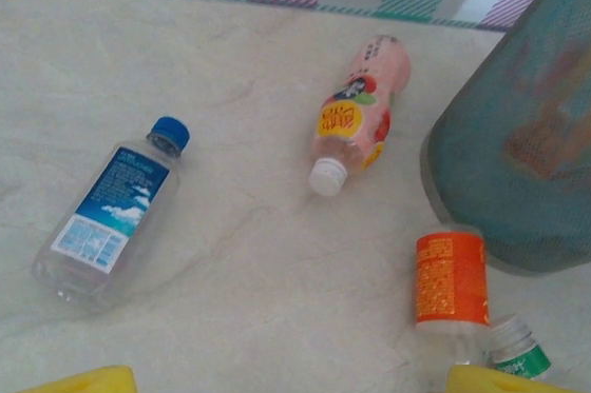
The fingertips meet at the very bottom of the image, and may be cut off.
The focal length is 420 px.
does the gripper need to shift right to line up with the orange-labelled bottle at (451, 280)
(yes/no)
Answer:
Yes
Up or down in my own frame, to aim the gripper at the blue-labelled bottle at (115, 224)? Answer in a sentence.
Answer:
For pointing at the blue-labelled bottle at (115, 224), the required vertical shift in the tool frame is down.
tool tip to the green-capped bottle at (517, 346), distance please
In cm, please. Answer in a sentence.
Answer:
I'd put it at 31.7 cm.
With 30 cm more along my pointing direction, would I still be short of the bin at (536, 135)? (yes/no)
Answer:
No
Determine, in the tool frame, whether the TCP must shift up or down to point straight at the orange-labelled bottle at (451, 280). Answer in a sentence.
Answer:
For pointing at the orange-labelled bottle at (451, 280), the required vertical shift in the gripper's own frame is down.
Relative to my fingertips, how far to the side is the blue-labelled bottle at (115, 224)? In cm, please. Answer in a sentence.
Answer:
That's 11.8 cm to the left.
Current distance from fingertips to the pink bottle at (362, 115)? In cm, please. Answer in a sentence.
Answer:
The fingertips are 31.5 cm from the pink bottle at (362, 115).
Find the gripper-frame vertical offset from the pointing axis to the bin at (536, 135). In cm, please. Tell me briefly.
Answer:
About 0.2 cm up.
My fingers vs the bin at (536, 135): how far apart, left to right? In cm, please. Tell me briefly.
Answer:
Best guess: 18.7 cm to the right.
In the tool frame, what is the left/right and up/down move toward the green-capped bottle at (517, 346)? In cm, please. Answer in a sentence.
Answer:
The alignment correction needed for the green-capped bottle at (517, 346) in the tool frame is 19.0 cm to the right and 16.2 cm down.
